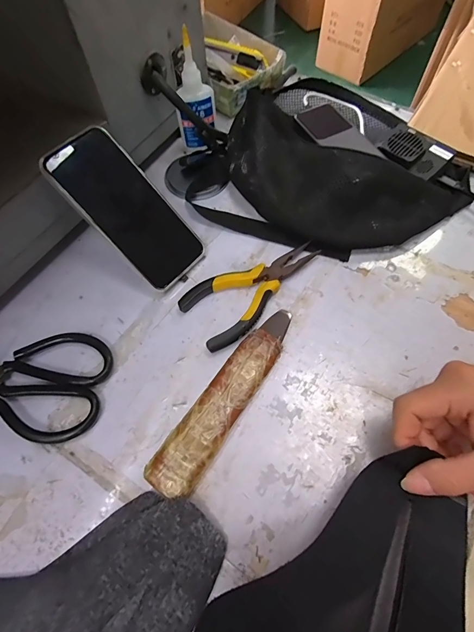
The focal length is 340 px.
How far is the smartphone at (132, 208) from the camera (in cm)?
35.2
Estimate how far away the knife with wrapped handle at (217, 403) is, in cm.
30.7
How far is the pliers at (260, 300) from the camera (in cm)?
35.3
